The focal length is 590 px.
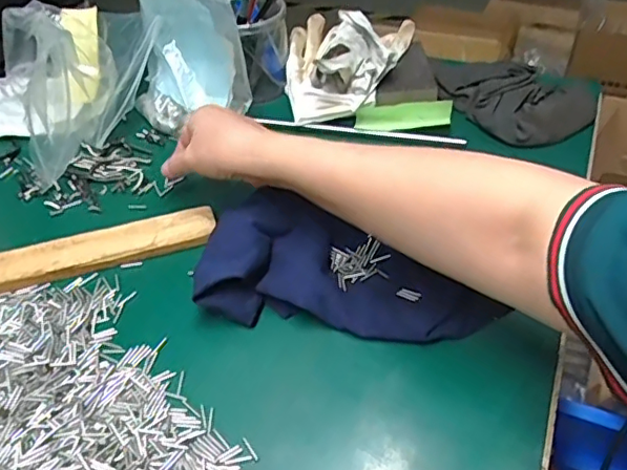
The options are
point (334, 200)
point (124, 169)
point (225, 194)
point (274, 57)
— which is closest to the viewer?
point (334, 200)

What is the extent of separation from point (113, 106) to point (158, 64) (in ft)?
0.24

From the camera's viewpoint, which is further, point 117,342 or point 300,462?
point 117,342

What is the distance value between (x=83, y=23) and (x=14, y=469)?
45.2 cm

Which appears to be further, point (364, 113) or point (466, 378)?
point (364, 113)

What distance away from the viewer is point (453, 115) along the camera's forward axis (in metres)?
0.62

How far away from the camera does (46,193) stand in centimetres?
55.6

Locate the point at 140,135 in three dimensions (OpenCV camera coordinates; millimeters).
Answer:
(-179, -103, 614)

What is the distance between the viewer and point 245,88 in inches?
23.37

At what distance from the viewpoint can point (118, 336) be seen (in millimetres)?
439

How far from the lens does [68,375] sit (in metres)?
0.41

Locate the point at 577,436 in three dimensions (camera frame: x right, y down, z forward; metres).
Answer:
(0.291, 0.224, 0.655)

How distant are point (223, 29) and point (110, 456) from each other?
0.39 m

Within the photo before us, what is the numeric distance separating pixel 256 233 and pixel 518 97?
1.058 ft

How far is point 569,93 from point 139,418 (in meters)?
0.52

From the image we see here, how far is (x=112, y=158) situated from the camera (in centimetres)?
58.6

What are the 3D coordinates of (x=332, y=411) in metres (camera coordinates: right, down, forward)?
(0.013, 0.117, 0.392)

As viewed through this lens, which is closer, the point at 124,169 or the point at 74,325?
the point at 74,325

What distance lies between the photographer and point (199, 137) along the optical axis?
0.47 meters

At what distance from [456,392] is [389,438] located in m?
0.06

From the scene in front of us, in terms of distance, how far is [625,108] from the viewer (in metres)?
0.99

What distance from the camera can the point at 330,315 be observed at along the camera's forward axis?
42.9 centimetres

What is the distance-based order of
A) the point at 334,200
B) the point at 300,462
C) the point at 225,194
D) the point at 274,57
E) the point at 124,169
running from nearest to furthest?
the point at 300,462
the point at 334,200
the point at 225,194
the point at 124,169
the point at 274,57
